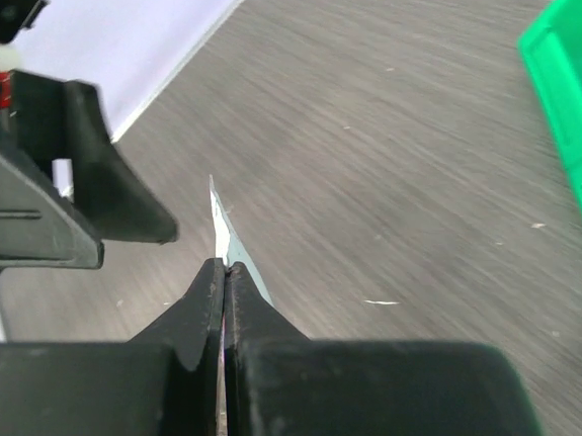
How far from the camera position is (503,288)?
0.329m

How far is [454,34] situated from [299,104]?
16.0cm

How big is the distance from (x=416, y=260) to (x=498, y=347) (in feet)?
0.270

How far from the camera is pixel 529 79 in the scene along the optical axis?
38.4cm

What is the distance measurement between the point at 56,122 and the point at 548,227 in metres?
0.340

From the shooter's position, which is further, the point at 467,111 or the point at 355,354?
the point at 467,111

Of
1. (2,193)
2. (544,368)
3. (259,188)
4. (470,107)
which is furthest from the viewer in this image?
(259,188)

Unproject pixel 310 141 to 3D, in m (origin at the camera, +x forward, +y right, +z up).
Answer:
(0.454, 0.018, 0.079)

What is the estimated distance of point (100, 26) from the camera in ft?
1.887

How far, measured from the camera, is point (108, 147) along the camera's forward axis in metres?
0.256

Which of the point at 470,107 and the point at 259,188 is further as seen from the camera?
the point at 259,188

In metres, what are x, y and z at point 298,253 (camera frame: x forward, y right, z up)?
(0.408, 0.005, -0.033)

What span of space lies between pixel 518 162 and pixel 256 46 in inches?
13.22

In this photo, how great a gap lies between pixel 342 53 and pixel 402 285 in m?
0.265

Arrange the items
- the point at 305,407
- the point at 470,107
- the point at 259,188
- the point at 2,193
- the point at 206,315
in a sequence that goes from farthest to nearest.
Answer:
the point at 259,188 → the point at 470,107 → the point at 2,193 → the point at 206,315 → the point at 305,407

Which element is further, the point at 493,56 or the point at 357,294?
the point at 493,56

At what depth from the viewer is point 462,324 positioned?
13.02 inches

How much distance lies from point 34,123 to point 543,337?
346 millimetres

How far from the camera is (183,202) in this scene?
0.497m

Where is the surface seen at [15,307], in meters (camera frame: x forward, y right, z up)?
(0.556, -0.379, -0.123)

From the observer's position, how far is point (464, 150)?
0.382 meters

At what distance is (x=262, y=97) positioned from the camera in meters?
0.509

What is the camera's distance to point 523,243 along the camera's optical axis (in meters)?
0.336
